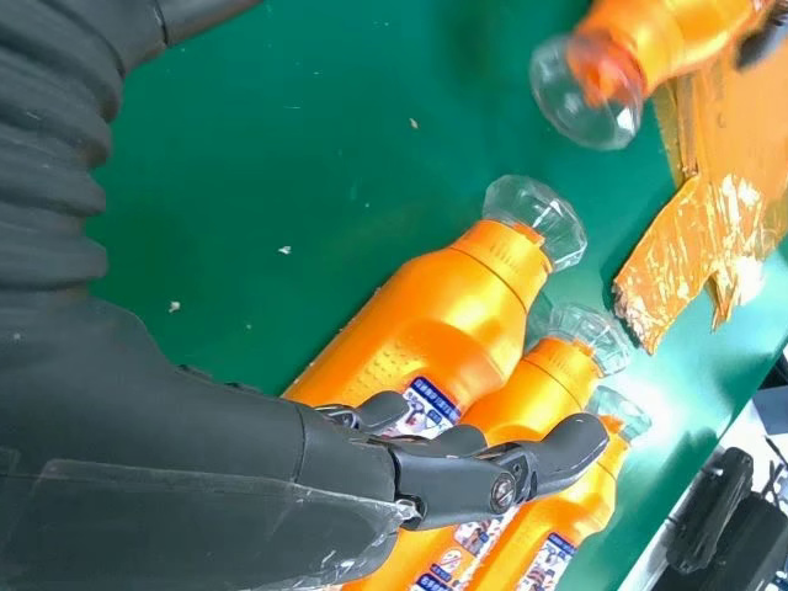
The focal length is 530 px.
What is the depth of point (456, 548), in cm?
29.4
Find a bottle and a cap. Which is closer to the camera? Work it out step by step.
Bottle: at (432, 341), depth ≈ 24.0 cm
Cap: at (522, 202), depth ≈ 27.8 cm
Depths: 24.0 < 27.8
Closer: bottle
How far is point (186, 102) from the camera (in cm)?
20.1
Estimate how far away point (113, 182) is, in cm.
19.5
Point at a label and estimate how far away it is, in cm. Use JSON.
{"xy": [555, 554], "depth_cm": 38.7}
